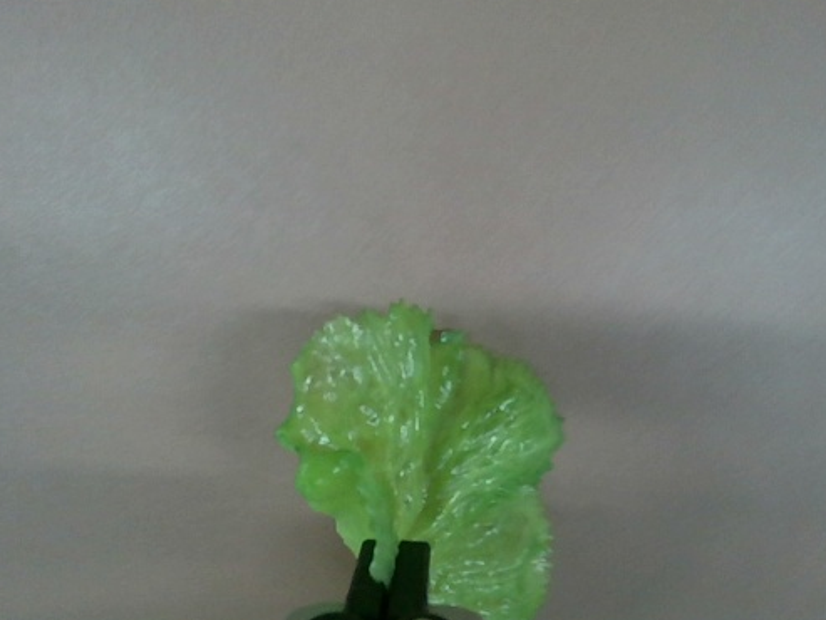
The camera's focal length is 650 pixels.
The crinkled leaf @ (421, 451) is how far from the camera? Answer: The camera is 157 millimeters from the crinkled leaf @ (421, 451).
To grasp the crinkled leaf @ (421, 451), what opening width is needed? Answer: My estimate is 77 millimeters.
